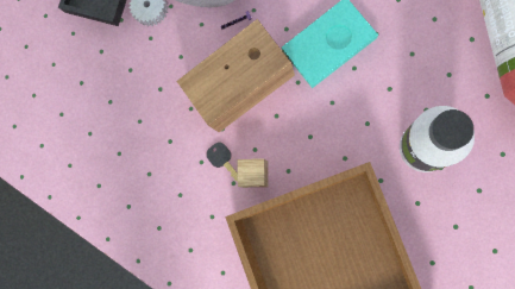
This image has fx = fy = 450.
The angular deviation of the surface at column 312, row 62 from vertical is 90 degrees.
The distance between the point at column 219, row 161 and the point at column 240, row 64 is 101 mm.
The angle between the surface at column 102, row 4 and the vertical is 90 degrees.
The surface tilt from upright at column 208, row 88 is 90 degrees.
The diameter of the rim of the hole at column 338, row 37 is 26 mm.
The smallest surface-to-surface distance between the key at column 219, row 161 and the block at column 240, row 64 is 10 mm.
